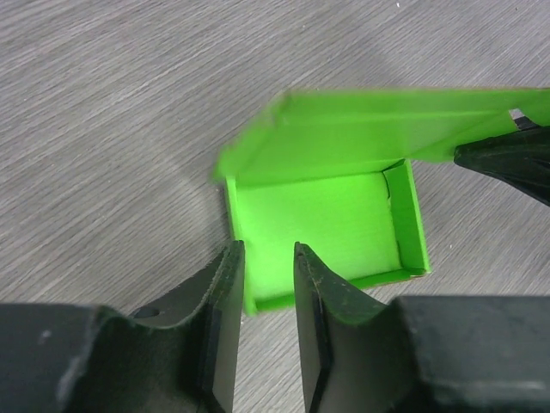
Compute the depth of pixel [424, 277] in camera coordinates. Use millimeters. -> 258 millimeters
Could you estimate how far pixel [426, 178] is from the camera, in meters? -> 0.269 meters
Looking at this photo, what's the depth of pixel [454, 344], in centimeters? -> 3.2 centimeters
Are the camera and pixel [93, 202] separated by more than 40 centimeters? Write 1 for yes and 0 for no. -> 0
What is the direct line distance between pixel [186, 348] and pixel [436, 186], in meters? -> 0.266 meters
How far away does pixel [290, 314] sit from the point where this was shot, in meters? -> 0.223 meters
